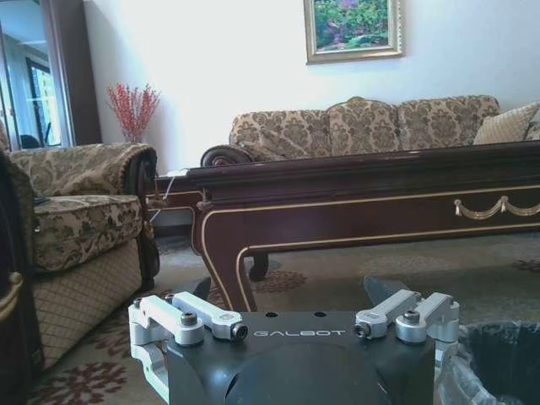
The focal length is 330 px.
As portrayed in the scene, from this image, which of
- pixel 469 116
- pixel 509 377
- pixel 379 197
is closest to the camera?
pixel 509 377

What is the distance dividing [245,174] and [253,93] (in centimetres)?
221.5

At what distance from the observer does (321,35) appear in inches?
107.10

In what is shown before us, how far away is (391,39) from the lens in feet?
8.91

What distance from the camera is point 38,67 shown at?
7.933ft

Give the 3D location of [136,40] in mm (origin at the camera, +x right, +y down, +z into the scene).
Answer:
(-1122, -1382, 2738)

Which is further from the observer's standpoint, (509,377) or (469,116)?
(469,116)

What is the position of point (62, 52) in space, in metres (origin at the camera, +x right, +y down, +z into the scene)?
(-1.503, -1.110, 2.363)

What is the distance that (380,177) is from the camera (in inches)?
30.29

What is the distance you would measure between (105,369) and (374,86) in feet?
8.89

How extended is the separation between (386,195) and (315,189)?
0.549 feet

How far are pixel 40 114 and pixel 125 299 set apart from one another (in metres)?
1.99

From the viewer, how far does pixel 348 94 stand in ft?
9.11

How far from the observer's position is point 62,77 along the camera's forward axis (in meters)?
2.37

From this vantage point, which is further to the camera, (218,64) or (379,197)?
(218,64)

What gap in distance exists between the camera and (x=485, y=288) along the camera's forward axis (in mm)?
1214

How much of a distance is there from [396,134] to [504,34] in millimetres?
1318

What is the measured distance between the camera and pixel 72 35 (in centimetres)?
249.7

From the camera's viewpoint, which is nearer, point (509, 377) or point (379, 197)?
point (509, 377)

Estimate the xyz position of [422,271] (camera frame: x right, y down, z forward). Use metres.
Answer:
(0.667, 0.283, 1.464)

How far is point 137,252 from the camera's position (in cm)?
138.3

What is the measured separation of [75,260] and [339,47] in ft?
8.51

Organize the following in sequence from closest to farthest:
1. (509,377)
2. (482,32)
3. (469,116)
(509,377) → (469,116) → (482,32)
